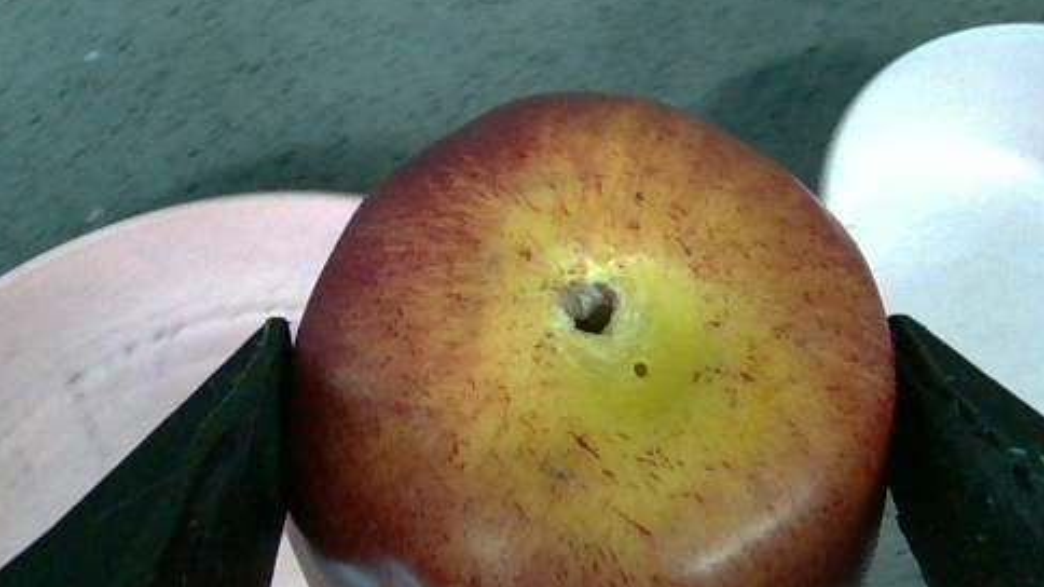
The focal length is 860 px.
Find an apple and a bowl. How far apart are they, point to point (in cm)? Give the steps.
Apple: pixel (592, 400), depth ≈ 8.1 cm
Bowl: pixel (1004, 178), depth ≈ 23.6 cm
Gap across the image ≈ 13.2 cm
Depth gap = 23.6 − 8.1 = 15.5 cm
Straight-line distance = √(gap across the image² + depth gap²) = √(13.2² + 15.5²) = 20.4 cm
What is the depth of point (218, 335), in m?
0.21
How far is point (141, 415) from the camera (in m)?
0.20
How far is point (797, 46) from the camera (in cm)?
26.1
